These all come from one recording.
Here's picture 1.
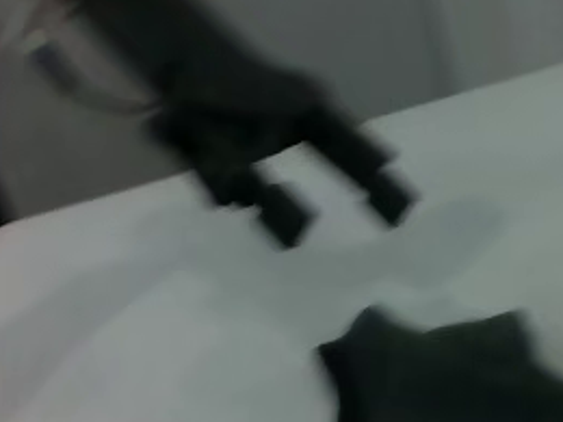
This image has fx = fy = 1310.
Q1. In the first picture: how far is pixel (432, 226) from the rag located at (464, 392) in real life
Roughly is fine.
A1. 196 millimeters

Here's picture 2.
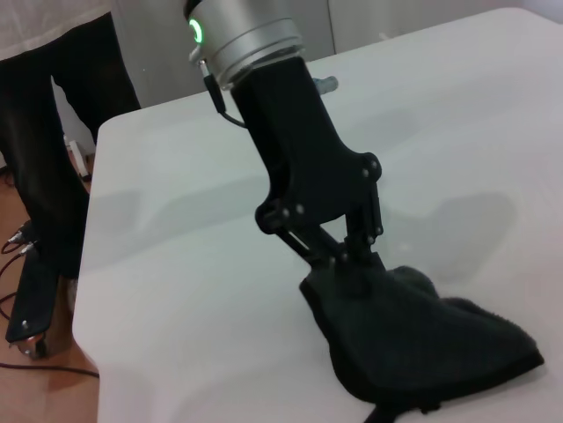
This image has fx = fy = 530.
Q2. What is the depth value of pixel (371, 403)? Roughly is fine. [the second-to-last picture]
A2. 528 millimeters

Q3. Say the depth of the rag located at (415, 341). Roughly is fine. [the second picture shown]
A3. 311 millimeters

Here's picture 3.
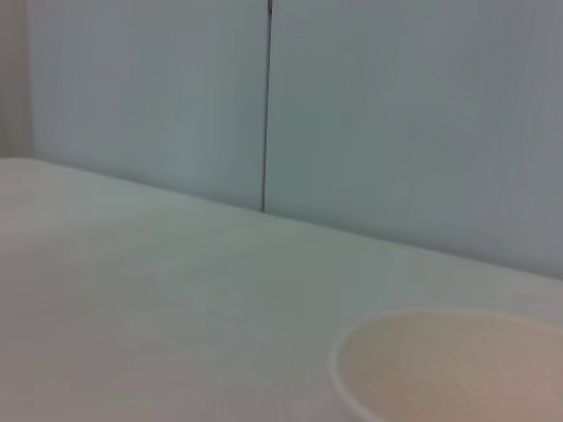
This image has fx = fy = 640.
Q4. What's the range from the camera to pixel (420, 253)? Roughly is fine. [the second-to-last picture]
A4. 408 millimeters

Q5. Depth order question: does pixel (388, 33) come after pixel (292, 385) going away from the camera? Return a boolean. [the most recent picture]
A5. true

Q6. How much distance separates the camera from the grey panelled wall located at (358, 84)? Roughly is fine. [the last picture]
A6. 564 millimeters

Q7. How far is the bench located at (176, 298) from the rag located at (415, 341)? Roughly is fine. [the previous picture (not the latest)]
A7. 190 millimeters

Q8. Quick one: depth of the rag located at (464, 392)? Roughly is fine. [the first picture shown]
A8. 516 millimeters

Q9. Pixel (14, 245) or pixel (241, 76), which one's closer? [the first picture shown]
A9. pixel (241, 76)

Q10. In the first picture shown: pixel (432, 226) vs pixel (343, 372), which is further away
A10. pixel (432, 226)

